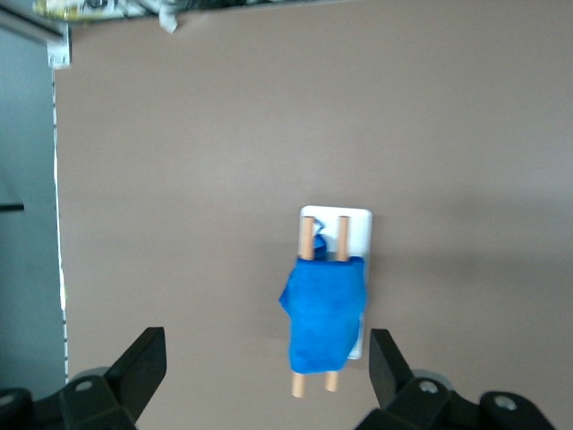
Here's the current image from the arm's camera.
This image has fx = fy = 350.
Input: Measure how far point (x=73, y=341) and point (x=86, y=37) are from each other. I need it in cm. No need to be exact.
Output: 60
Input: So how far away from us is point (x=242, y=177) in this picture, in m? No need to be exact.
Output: 0.59
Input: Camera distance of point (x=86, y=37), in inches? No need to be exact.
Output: 25
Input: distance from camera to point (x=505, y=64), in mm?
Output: 476
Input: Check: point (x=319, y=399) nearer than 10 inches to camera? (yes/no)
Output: no
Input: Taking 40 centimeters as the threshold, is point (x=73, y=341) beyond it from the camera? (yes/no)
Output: yes
